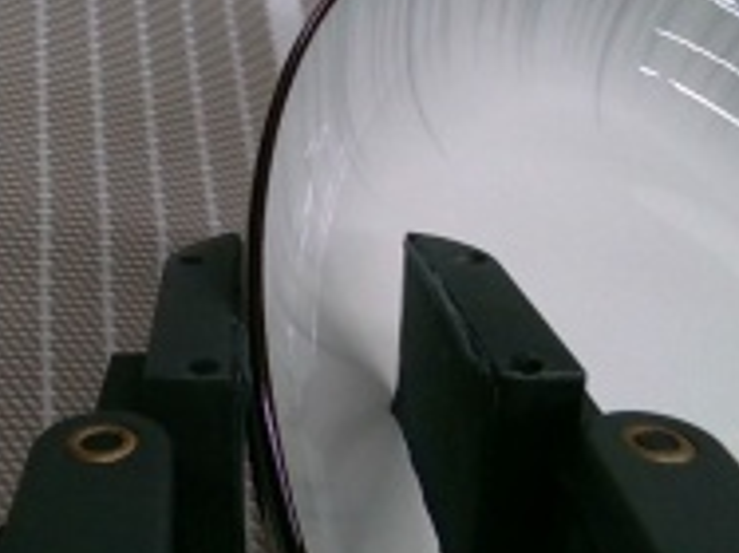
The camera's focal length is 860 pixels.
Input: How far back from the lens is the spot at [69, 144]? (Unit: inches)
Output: 7
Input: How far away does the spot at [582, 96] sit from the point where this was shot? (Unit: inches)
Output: 7
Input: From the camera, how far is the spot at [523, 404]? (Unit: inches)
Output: 3
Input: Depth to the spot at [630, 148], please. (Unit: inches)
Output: 7
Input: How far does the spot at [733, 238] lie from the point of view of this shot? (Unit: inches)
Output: 7
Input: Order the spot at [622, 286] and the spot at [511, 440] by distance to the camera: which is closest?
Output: spot at [511, 440]
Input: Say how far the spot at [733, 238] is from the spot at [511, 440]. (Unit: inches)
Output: 5
